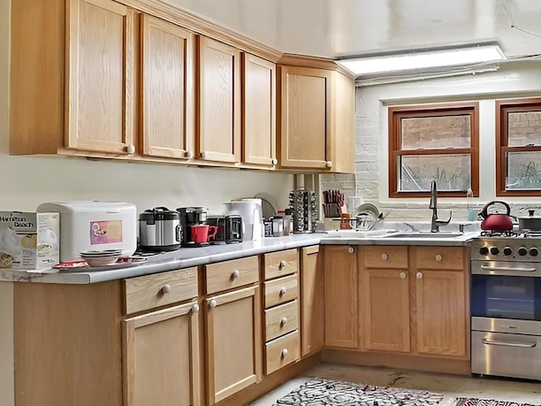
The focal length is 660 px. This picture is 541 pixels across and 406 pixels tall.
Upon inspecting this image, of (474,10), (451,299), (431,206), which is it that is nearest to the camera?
(474,10)

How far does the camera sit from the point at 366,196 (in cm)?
538

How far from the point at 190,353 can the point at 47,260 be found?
30.9 inches

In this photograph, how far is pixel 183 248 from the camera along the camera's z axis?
364cm

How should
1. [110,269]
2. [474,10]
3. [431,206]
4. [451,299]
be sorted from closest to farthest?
[110,269] → [474,10] → [451,299] → [431,206]

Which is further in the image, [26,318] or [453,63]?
[453,63]

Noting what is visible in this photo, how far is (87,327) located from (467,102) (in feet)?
11.6

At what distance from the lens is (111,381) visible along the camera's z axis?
8.52ft

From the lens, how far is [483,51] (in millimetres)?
4433

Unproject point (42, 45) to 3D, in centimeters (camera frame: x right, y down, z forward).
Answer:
(-99, -68, 288)

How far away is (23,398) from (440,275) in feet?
8.41

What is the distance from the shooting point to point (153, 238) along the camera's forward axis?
11.2ft

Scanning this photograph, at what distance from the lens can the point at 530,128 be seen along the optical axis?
4909mm

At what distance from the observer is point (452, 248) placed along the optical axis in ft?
13.6

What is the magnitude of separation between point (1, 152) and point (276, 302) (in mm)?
1745

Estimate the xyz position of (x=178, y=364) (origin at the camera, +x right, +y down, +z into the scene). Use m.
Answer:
(-0.41, 0.72, 2.96)

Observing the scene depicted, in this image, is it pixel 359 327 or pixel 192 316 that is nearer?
pixel 192 316

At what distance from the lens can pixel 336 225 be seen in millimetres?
5288

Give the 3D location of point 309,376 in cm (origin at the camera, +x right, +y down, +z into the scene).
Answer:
(25, 112, 427)

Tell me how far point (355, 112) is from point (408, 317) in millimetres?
1860

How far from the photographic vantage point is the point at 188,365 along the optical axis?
3.04 m

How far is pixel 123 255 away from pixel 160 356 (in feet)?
1.70

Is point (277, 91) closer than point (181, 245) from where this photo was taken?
No
